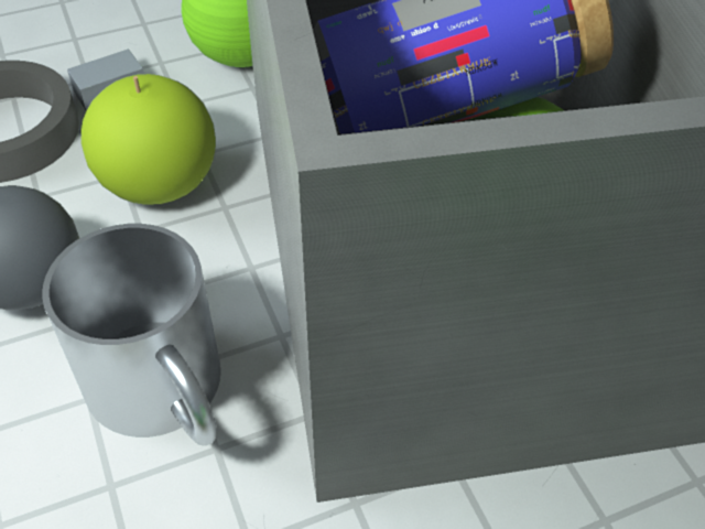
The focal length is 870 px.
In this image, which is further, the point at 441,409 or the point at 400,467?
the point at 400,467

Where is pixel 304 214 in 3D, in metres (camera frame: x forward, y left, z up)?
(0.266, 0.015, 0.015)

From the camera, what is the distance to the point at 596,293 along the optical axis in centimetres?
32.5

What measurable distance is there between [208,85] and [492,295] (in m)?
0.376

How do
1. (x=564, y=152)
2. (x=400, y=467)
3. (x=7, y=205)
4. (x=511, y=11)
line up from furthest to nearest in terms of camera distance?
(x=7, y=205) → (x=400, y=467) → (x=511, y=11) → (x=564, y=152)

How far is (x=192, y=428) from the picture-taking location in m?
0.415

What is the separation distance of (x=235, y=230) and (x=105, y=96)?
11.0cm

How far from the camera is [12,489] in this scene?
0.423 m

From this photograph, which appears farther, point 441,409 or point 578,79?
point 578,79

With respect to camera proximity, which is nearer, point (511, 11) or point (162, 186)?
point (511, 11)

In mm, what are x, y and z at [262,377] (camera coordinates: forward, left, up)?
(466, 48, -61)

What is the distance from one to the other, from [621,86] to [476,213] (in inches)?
8.59

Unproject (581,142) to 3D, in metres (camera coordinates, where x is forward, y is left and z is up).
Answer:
(0.263, -0.069, 0.037)

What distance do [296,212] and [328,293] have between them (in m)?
0.032

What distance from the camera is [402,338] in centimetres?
32.6

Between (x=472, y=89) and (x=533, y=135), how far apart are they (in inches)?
4.78

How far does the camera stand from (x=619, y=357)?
364mm

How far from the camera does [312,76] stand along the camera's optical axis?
0.922ft

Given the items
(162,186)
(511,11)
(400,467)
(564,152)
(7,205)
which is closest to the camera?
(564,152)

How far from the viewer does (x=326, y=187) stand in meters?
0.259

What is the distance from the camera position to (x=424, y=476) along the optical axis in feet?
1.372

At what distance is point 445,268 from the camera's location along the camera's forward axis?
29.8cm

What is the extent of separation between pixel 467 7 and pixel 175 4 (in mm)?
387
